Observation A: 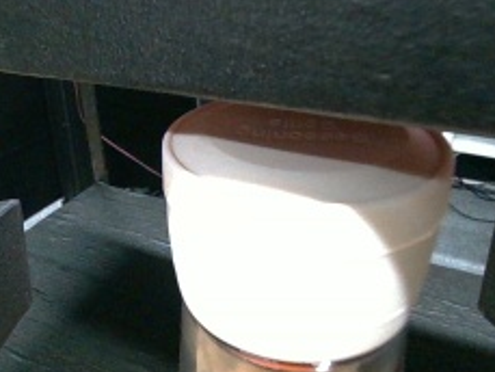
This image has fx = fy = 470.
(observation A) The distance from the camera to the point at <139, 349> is 43.0 cm.
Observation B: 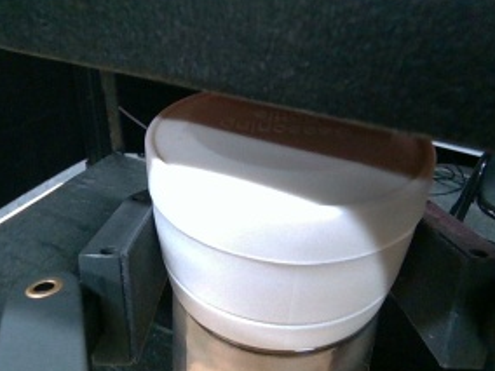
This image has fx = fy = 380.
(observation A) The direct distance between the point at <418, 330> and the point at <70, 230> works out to 42.0 cm.
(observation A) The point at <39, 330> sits 44.5 cm from the camera.
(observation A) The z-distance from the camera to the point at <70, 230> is 59.3 cm.
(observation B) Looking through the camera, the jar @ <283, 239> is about 5.8 cm away.
